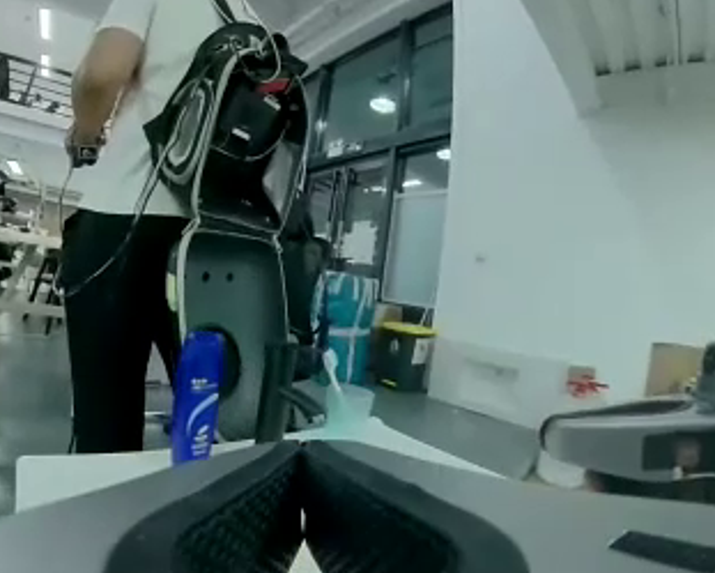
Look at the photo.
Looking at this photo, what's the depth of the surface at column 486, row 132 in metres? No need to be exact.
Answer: It's about 3.1 meters away.
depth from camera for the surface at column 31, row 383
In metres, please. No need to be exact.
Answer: Close to 1.3 meters.
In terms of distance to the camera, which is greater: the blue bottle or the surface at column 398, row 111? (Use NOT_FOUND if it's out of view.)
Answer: My answer is the surface at column 398, row 111.
